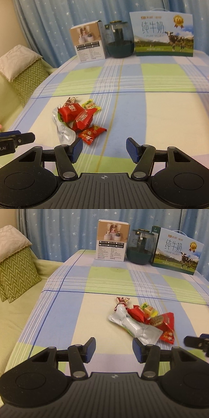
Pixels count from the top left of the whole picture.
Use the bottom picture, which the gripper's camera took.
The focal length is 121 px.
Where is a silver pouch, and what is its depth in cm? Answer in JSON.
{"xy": [134, 327], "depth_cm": 23.1}
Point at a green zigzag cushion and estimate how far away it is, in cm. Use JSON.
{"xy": [16, 273], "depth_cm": 67.7}
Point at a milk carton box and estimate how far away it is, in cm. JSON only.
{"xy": [176, 251], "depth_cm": 48.6}
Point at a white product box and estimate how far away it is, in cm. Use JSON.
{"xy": [112, 240], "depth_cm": 45.8}
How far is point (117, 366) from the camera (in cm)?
19.0
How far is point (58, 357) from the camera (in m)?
0.085
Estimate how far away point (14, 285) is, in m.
0.693
